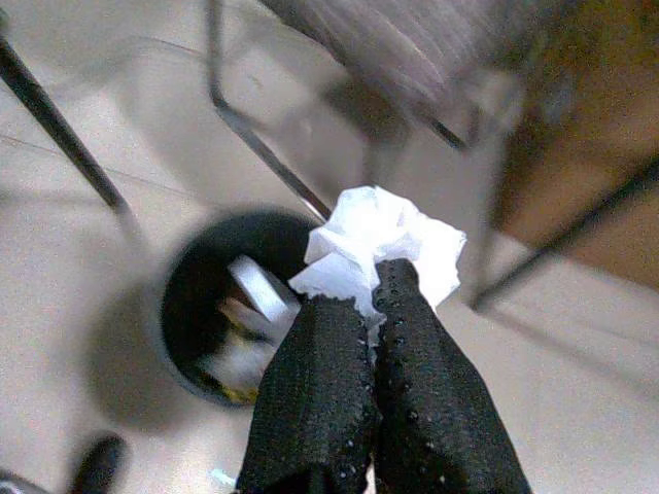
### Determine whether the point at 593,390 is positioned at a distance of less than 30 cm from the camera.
Nope

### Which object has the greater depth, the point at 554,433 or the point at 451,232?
The point at 554,433

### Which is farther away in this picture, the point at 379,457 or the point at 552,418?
The point at 552,418

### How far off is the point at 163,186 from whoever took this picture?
77.3 cm

